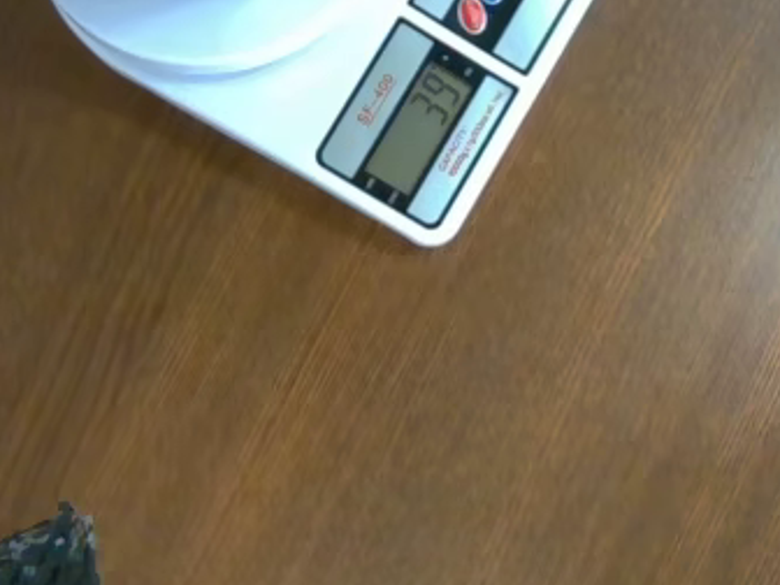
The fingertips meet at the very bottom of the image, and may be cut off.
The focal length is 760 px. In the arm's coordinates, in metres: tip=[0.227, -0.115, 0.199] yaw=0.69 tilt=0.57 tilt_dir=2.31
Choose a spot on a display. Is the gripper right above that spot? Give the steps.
Display: at (439, 96)
Going straight down, the gripper lands at: (473, 446)
Gap right in the image ≈ -0.014 m
Gap up in the image ≈ 0.139 m
Image right, in the arm's axes = (cos(yaw), sin(yaw)) = (cos(0.69), sin(0.69)) = (0.771, 0.637)
Image up, in the arm's axes = (-sin(yaw), cos(yaw)) = (-0.637, 0.771)
Move = gap right · image right + gap up · image up = -0.014 · (0.771, 0.637) + 0.139 · (-0.637, 0.771) = (-0.099, 0.098) m
Target = tip + move = (0.227, -0.115) + (-0.099, 0.098) = (0.128, -0.017) m
Length of the move = √((-0.099)² + 0.098²) = 0.139 m
Lined up (within 0.02 m)? 0.139 ≥ 0.02, so no
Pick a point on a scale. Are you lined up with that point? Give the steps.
Scale: at (351, 31)
Going straight down, the gripper lands at: (473, 446)
Gap right in the image ≈ -0.049 m
Gap up in the image ≈ 0.162 m
Image right, in the arm's axes = (cos(yaw), sin(yaw)) = (cos(0.69), sin(0.69)) = (0.771, 0.637)
Image up, in the arm's axes = (-sin(yaw), cos(yaw)) = (-0.637, 0.771)
Move = gap right · image right + gap up · image up = -0.049 · (0.771, 0.637) + 0.162 · (-0.637, 0.771) = (-0.141, 0.094) m
Target = tip + move = (0.227, -0.115) + (-0.141, 0.094) = (0.086, -0.021) m
Length of the move = √((-0.141)² + 0.094²) = 0.169 m
Lined up (within 0.02 m)? 0.169 ≥ 0.02, so no
